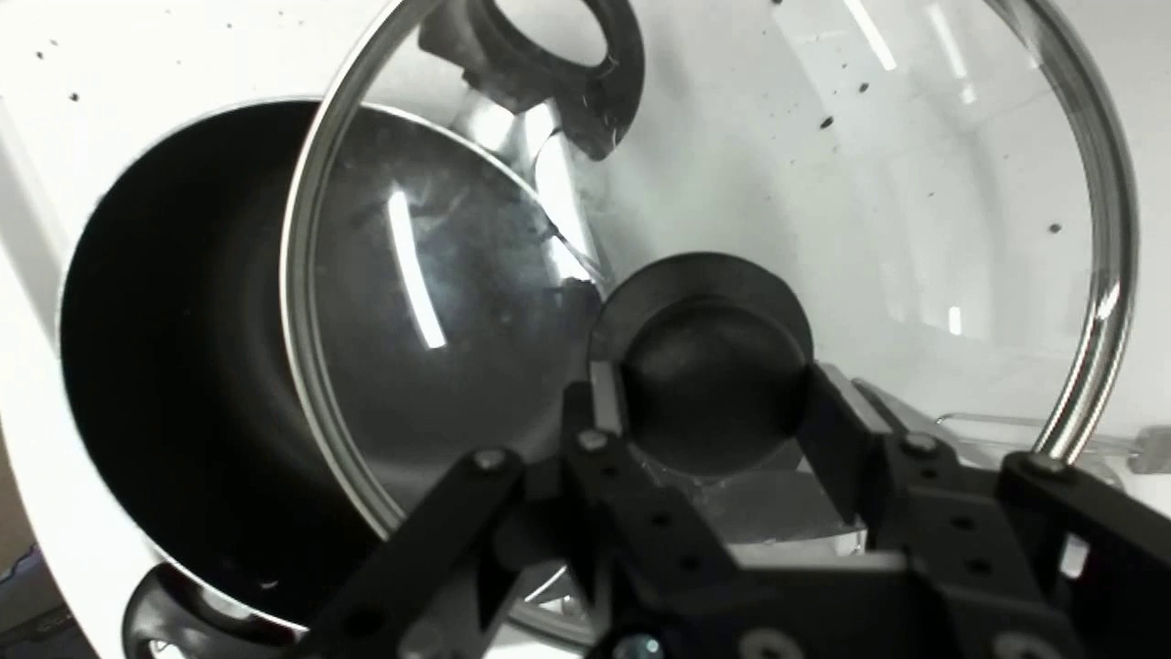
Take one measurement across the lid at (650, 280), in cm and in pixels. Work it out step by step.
True size: about 25.1 cm
Edges: (284, 280), (1133, 280)
Apparent size = 1133 - 284 = 849 px
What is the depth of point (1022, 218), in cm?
33.1
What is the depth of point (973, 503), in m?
0.10
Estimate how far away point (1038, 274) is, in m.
0.34
